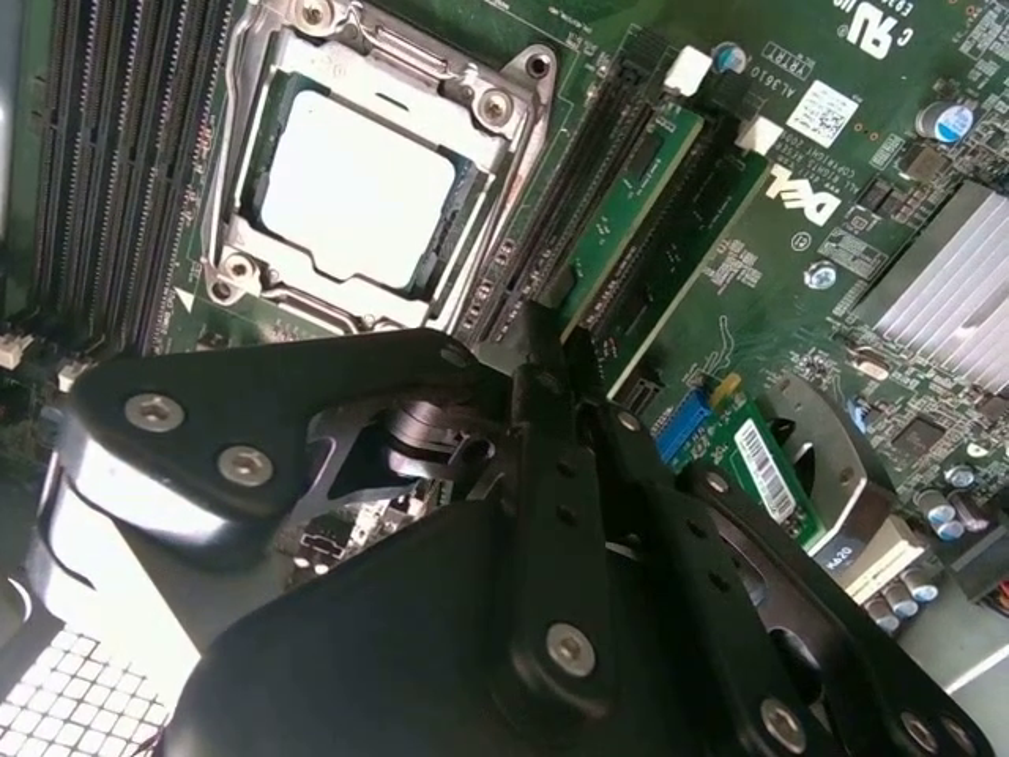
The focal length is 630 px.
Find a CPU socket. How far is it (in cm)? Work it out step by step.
Location: (372, 177)
Opposite edges: (223, 139), (512, 206)
Span in pixels = √((512 − 223)² + (206 − 139)²) = 297 px
Real span ≈ 7.6 cm
Distance from the camera = focal length × real span ÷ span in pixels = 630 × 7.6 ÷ 297 = 16.1 cm
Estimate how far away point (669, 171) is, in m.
0.143
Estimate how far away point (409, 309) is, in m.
0.177
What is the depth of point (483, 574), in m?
0.078
